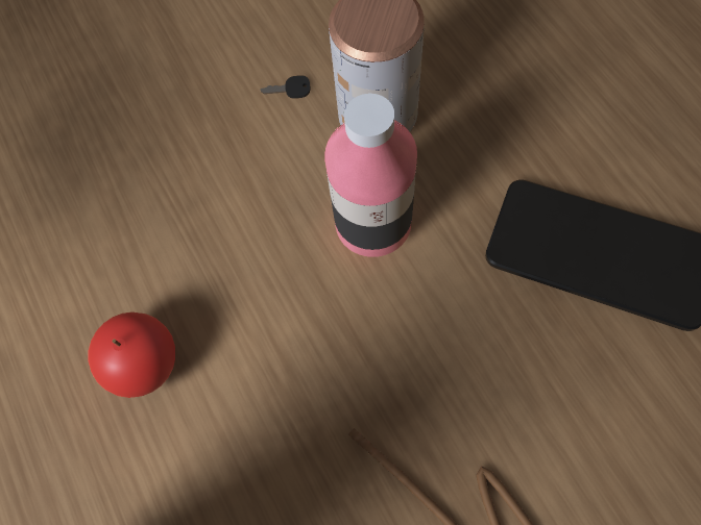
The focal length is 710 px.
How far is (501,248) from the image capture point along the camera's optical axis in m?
0.55

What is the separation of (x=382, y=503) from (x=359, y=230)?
19.1cm

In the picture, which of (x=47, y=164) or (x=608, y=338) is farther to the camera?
(x=47, y=164)

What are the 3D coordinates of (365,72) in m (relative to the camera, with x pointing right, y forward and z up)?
(0.010, 0.497, 0.132)

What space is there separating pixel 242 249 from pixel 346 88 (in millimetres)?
150

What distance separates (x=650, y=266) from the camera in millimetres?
539

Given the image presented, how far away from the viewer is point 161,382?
50.4cm

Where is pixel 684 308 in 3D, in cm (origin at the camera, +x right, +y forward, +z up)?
(23.9, 52.6, -3.3)

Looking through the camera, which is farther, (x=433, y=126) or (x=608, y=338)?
(x=433, y=126)

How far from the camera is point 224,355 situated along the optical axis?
21.12 inches

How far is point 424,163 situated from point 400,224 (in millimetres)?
90

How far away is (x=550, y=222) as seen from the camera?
555 millimetres

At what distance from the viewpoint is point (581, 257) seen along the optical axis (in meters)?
0.54

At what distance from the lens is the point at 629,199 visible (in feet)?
1.86

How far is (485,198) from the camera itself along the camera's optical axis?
0.57 meters

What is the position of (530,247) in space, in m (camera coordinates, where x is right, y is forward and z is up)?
(0.136, 0.548, 0.011)

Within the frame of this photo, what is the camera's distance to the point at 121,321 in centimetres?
49.5

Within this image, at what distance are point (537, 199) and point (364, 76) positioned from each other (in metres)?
0.17

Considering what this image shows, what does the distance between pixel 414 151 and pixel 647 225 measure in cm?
20.4

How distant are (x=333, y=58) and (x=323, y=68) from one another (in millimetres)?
112
